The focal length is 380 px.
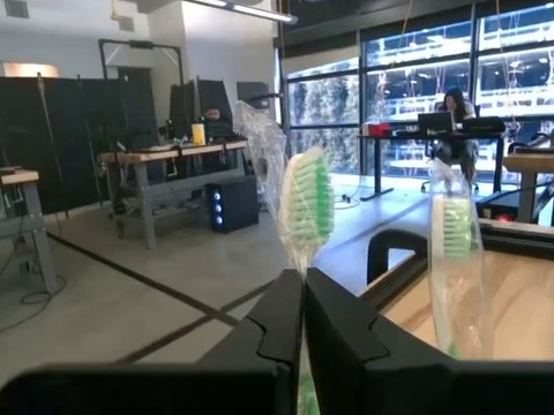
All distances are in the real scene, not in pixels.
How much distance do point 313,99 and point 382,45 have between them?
1.175 meters

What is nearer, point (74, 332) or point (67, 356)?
point (67, 356)

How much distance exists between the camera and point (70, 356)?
195.7 cm

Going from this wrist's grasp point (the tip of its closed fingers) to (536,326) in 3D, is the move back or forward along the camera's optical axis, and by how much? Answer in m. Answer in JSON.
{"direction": "forward", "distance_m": 0.286}

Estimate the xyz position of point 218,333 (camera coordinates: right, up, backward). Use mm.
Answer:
(-322, -696, -2043)

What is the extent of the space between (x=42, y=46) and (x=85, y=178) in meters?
1.620

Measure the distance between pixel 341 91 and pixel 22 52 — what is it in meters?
3.954

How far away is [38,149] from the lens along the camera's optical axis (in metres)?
4.388

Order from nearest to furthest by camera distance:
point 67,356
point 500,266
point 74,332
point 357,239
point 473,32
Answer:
point 500,266, point 67,356, point 74,332, point 357,239, point 473,32

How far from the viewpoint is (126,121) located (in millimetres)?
4803

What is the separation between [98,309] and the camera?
96.38 inches

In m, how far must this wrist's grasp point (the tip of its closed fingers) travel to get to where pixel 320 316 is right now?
0.029

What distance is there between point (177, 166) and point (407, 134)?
251.3 cm

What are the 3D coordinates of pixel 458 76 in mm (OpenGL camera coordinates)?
(2071, 1493, -4288)

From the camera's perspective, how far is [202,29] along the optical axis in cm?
502.2

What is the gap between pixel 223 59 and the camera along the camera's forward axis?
17.297 ft

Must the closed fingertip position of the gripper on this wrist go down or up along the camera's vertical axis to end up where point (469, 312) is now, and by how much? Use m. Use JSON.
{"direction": "down", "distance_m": 0.027}

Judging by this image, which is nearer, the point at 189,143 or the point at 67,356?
the point at 67,356

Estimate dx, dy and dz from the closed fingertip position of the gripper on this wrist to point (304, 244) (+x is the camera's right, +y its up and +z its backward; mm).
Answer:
(0, 9, -4)

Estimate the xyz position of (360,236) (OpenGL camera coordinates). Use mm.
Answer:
(747, -264, -3363)

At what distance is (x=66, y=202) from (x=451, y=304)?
5.271 m

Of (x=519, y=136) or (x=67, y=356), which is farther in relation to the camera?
(x=519, y=136)

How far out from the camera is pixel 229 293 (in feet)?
8.171

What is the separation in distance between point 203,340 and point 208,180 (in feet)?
6.451

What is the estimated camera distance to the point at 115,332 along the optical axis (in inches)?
84.37

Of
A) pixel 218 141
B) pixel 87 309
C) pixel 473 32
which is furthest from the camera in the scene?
pixel 473 32

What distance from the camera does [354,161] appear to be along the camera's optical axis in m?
5.186
